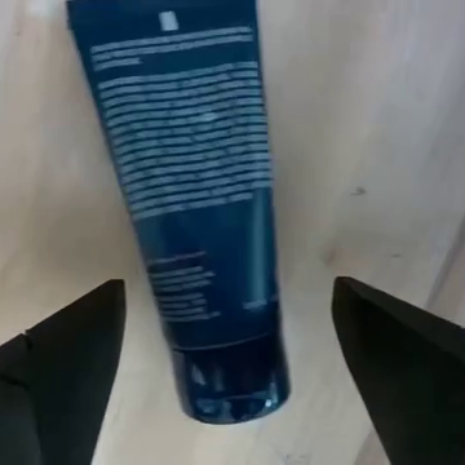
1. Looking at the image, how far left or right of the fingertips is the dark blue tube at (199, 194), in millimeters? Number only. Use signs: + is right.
-10
